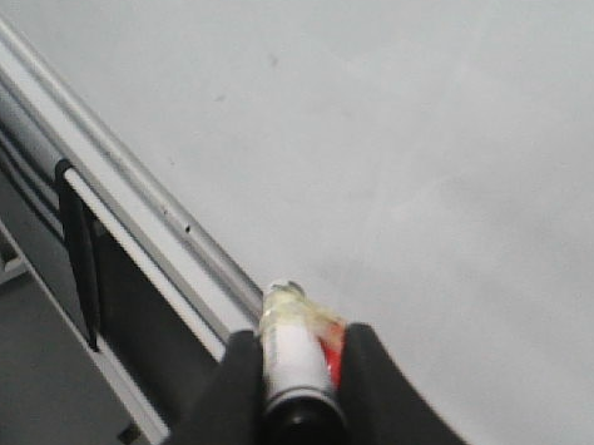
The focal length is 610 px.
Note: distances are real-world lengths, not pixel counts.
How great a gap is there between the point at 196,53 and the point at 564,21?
162 mm

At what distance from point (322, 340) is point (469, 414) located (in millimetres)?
111

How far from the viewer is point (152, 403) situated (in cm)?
67.1

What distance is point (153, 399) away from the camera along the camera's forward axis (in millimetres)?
672

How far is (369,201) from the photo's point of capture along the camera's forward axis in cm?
21.5

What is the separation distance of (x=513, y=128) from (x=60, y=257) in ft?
1.770

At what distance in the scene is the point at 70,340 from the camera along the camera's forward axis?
1.193 meters

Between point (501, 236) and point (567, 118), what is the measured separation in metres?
0.042

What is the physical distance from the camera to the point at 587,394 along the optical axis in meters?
0.178

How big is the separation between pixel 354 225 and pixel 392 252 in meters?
0.019

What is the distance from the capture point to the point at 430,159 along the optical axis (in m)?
0.185

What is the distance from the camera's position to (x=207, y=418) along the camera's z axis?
0.269 ft

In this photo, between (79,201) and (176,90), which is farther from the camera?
(79,201)

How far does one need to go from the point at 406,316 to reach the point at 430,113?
8.4cm

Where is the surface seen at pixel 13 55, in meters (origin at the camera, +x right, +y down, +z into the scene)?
(-0.221, -0.130, 0.482)

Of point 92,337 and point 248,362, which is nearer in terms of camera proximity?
point 248,362

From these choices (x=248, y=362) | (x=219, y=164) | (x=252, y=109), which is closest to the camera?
(x=248, y=362)

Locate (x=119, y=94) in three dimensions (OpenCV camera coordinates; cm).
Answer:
(-9.7, -7.0, 33.8)

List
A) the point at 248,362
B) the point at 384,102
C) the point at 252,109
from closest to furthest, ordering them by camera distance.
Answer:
the point at 248,362 < the point at 384,102 < the point at 252,109

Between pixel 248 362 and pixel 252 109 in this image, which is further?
pixel 252 109

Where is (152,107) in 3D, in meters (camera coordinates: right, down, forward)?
(-0.074, -0.059, 0.313)

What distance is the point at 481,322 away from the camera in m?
0.199

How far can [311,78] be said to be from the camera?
210 mm
